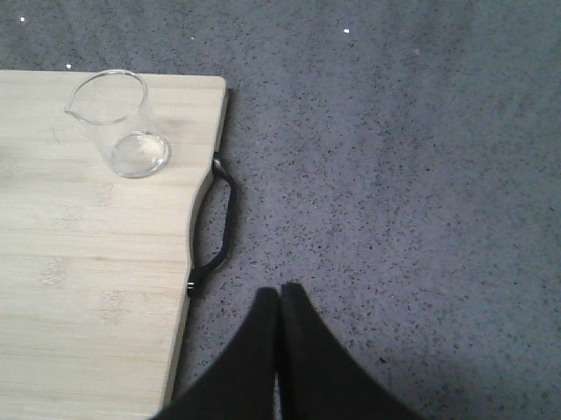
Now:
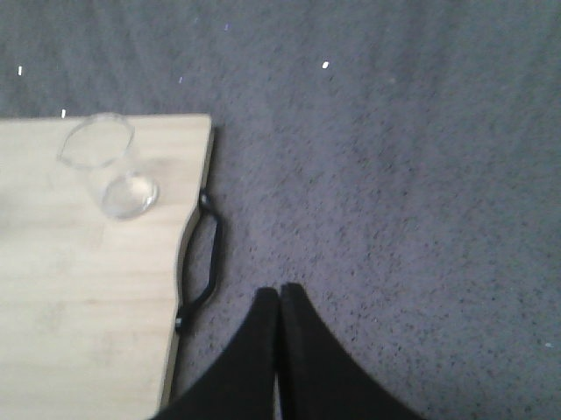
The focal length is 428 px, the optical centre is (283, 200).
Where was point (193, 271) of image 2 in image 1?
[204, 237]
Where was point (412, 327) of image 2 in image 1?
[430, 306]
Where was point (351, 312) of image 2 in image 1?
[368, 287]
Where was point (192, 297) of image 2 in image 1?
[204, 261]
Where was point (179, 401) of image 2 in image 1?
on the gripper
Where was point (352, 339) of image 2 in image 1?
[369, 313]
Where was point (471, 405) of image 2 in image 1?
[489, 388]
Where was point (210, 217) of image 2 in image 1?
[224, 181]
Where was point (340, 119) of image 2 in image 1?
[361, 89]
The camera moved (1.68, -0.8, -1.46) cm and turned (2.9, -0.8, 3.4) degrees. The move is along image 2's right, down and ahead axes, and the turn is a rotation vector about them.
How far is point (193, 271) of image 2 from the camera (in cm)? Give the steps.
Match in image 1: (204, 237)
Lens distortion: small
Without the rotation = (204, 237) rotated by (-2.9, 0.8, -3.4) degrees = (213, 263)
Parallax in x = 213 − 193 = 20 px
Pixels from centre = 213 − 283 = -70 px
Depth = (focal length × move right − pixels from centre × move ahead) / parallax = (428 × 1.68 − (-70) × (-1.46)) / 20 = (719.04 − 102.2) / 20 = 616.84 / 20 = 30.8 cm
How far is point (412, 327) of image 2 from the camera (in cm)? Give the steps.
Match in image 1: (430, 306)
Lens distortion: small
Without the rotation = (430, 306) rotated by (-2.9, 0.8, -3.4) degrees = (446, 321)
Parallax in x = 446 − 412 = 34 px
Pixels from centre = 446 − 283 = 163 px
Depth = (focal length × move right − pixels from centre × move ahead) / parallax = (428 × 1.68 − 163 × (-1.46)) / 34 = (719.04 − (-237.98)) / 34 = 957.02 / 34 = 28.1 cm
